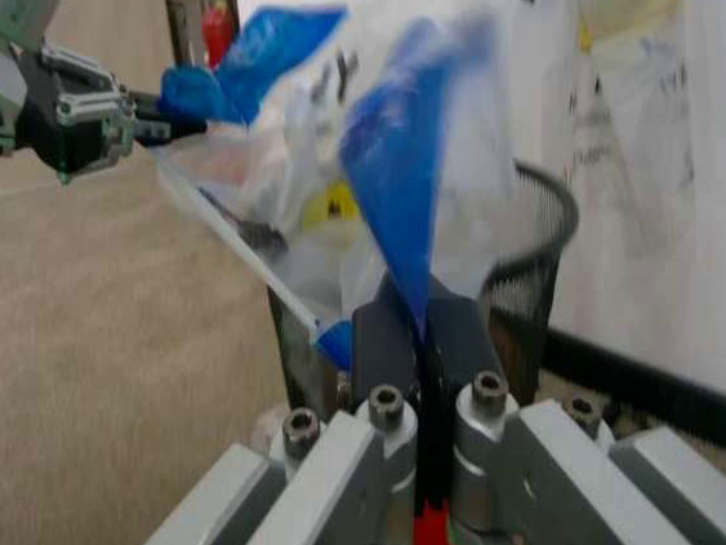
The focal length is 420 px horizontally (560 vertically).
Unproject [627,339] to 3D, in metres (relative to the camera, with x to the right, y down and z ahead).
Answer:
(0.324, 0.061, 0.509)

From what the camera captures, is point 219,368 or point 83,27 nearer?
point 219,368

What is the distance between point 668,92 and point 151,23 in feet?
7.10

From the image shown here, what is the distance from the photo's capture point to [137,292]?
3.030 ft

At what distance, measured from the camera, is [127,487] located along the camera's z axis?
0.49 metres

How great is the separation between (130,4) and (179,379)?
1.81m

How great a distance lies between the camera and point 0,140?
10.07 inches

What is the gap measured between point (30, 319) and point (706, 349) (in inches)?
44.74

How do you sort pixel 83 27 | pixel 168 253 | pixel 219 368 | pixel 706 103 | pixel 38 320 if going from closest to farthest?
pixel 706 103 → pixel 219 368 → pixel 38 320 → pixel 168 253 → pixel 83 27

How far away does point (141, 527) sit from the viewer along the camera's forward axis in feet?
1.47

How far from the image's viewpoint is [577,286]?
539 millimetres

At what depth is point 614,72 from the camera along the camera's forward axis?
1.497ft

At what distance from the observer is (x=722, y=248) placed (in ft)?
1.39

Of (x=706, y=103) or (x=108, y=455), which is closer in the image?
(x=706, y=103)

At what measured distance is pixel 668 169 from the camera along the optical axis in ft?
1.45

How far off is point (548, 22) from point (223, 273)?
0.75 metres

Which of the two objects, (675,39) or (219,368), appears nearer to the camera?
(675,39)

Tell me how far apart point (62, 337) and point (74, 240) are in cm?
54.6

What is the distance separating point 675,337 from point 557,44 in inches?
11.26

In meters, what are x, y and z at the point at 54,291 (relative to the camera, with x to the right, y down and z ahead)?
(-0.711, 0.032, 0.955)

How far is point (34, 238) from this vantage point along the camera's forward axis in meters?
1.28

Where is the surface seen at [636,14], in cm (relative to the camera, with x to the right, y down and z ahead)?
(28.2, -19.9, 43.2)

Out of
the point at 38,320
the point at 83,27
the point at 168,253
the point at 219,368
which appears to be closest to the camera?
the point at 219,368
